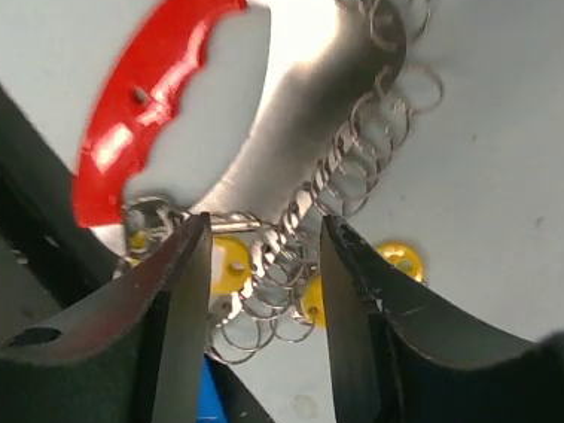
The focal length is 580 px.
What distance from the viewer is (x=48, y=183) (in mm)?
240

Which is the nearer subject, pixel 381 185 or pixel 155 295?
pixel 155 295

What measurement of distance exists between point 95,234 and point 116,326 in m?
0.163

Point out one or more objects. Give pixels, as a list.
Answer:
- keyring (234, 265)

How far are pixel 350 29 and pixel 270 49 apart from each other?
29 millimetres

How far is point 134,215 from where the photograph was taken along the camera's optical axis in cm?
23.1

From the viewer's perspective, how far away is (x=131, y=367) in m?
0.066

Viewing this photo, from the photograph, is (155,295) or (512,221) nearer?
(155,295)

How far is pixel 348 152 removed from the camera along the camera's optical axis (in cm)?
21.4

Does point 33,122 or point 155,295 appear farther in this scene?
point 33,122

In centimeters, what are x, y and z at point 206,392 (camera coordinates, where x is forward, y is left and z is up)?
(26.4, 3.4, -7.9)

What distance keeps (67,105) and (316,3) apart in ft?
0.336

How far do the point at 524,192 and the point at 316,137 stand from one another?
0.256 feet

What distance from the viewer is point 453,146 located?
0.209 meters

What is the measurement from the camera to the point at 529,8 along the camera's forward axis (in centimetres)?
19.1

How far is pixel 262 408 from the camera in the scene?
0.268 m

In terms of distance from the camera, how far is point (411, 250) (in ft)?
0.730

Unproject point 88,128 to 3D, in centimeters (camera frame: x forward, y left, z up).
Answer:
(22.0, 7.4, 3.2)
